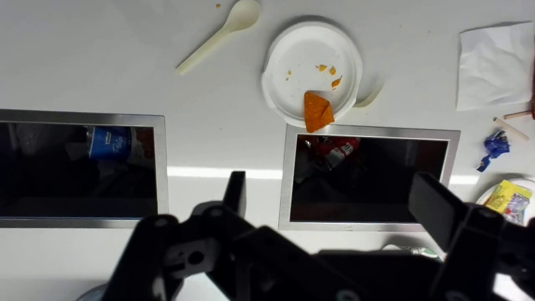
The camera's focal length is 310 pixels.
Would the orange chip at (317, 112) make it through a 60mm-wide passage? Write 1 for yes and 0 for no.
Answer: 1
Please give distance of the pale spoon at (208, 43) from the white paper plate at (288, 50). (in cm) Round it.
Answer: It comes to 11cm.
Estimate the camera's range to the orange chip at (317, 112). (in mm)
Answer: The orange chip at (317, 112) sits about 457mm away.
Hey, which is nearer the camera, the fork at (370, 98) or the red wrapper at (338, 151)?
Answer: The fork, it seems.
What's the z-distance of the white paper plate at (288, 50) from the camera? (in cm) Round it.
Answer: Roughly 44cm.
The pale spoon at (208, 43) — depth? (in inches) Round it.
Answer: The pale spoon at (208, 43) sits about 17in away.
